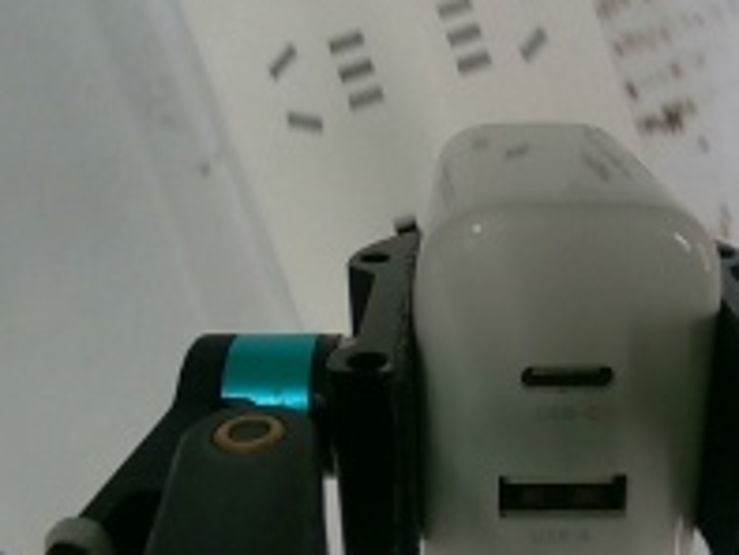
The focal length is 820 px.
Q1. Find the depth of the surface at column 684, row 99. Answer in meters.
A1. 0.211 m.

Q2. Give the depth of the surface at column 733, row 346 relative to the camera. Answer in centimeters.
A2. 8.4 cm.

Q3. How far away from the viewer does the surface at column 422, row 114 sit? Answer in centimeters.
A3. 18.1 cm.

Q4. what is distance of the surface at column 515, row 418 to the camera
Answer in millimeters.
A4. 89 mm.

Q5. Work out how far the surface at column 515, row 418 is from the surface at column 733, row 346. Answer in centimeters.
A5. 2.5 cm.

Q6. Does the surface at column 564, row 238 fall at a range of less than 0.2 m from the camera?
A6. Yes.

